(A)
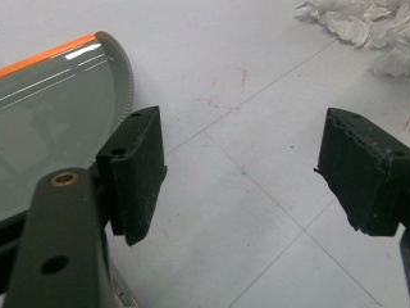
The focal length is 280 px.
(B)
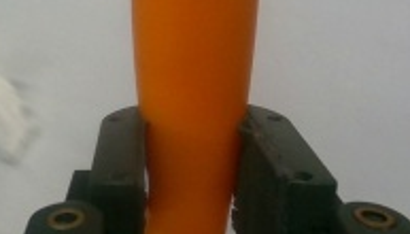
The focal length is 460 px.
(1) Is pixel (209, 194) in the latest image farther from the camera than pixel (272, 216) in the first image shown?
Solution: no
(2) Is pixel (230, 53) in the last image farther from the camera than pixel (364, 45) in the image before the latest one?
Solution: no
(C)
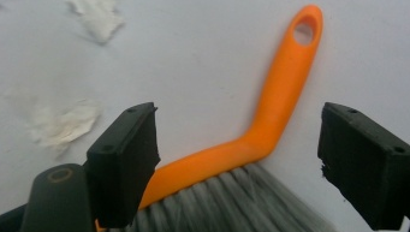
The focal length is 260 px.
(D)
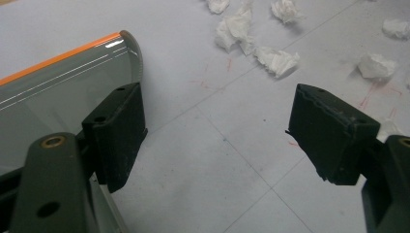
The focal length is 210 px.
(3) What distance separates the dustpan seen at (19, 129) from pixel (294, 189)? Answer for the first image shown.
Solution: 19cm
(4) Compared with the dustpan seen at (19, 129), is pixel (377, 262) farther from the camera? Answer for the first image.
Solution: no
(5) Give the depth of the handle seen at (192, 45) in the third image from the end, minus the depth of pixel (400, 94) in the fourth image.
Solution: -10cm
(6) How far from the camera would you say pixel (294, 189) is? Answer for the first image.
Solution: 17cm
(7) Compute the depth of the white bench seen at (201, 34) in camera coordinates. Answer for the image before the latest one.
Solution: 19cm
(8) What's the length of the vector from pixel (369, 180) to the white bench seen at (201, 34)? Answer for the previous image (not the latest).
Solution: 15cm
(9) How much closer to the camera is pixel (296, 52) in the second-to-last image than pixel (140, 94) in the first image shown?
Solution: 5cm
